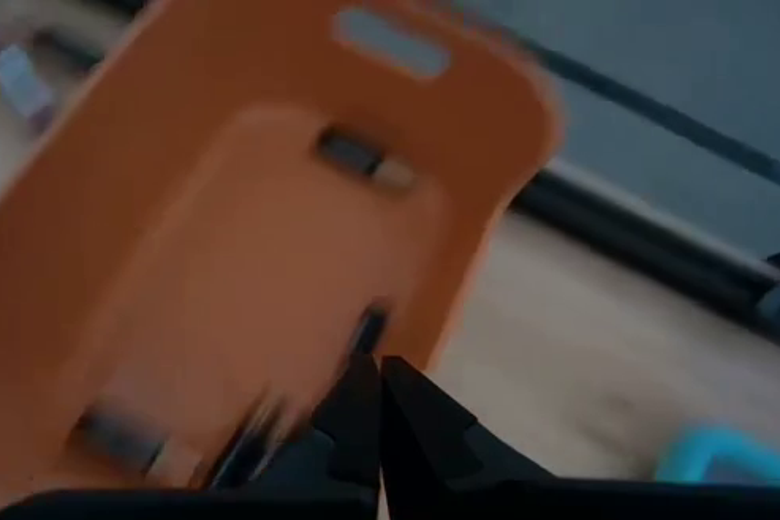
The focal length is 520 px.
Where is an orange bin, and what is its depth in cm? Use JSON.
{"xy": [155, 290], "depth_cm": 22.2}
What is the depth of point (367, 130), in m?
0.238
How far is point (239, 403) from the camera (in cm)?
21.2
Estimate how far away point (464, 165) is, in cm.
21.8
